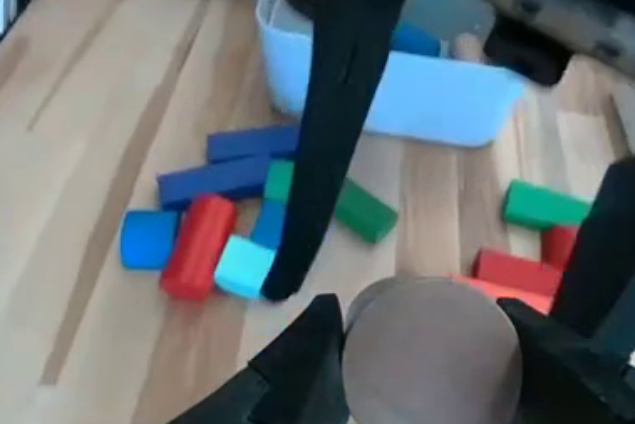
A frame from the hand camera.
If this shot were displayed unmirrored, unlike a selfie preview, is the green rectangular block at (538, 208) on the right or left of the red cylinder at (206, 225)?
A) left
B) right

B) right

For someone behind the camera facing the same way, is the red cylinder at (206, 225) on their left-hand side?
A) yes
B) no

A) yes

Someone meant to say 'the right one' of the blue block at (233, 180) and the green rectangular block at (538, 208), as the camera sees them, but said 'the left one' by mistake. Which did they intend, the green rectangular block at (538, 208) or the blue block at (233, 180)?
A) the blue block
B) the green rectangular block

B) the green rectangular block

